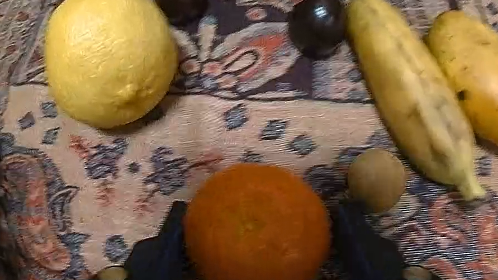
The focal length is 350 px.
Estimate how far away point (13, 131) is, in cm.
14.1
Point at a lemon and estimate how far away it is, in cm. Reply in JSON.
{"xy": [110, 52], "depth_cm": 10.6}
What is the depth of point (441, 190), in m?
0.129
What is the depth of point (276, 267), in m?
0.090
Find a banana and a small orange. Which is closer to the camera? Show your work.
Banana: at (421, 113), depth ≈ 11.8 cm
Small orange: at (256, 228), depth ≈ 9.2 cm
Comparison: 9.2 < 11.8
Answer: small orange
